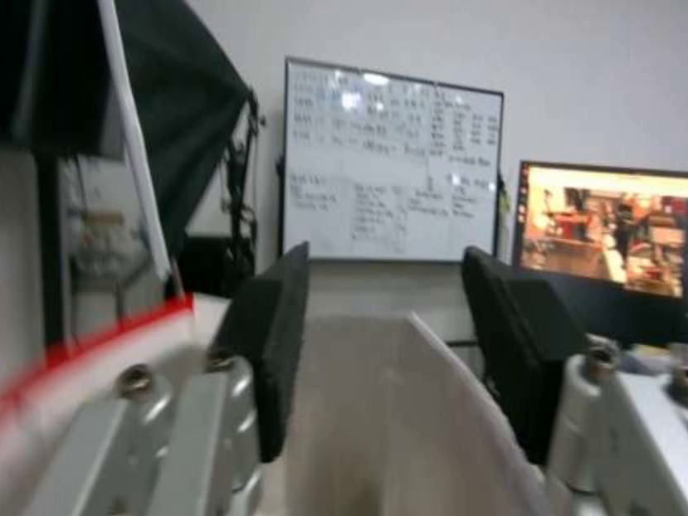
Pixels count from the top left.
- Depth reading at the spot at pixel x=368, y=36? Round it. Reply in plain English.
- The distance from the camera to the spot at pixel x=368, y=36 is 2.3 meters.
- Estimate the camera's range to the spot at pixel x=536, y=25. Round it. Reply in plain English.
- The camera sees the spot at pixel x=536, y=25 at a depth of 2.4 meters.
- The spot at pixel x=283, y=18 from the spot at pixel x=366, y=12, distance? Round it. Reply in plain English.
- The 3D distance between the spot at pixel x=283, y=18 and the spot at pixel x=366, y=12 comes to 0.5 meters.
